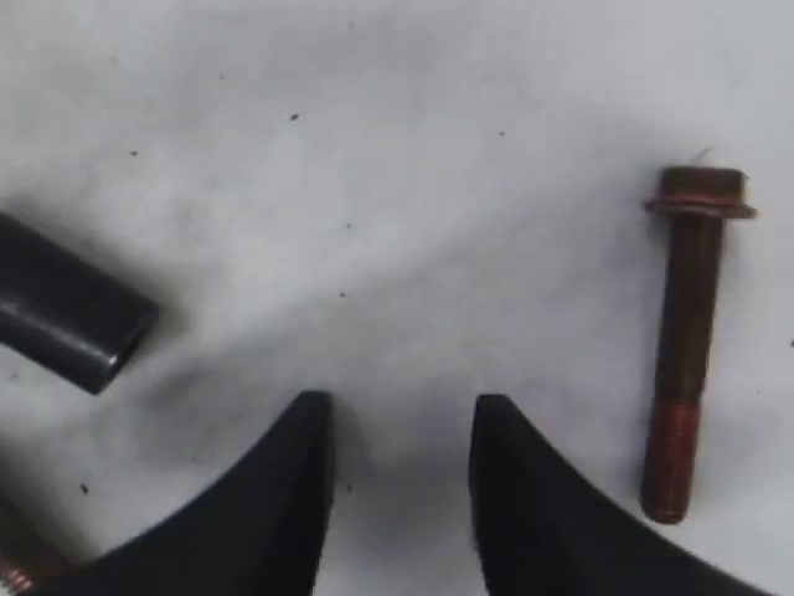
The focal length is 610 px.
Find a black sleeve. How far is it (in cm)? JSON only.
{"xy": [71, 324], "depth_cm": 10.1}
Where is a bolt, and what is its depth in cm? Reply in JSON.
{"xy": [687, 360], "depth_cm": 12.4}
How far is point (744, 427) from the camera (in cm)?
14.0
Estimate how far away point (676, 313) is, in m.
0.12
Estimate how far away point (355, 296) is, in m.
0.12
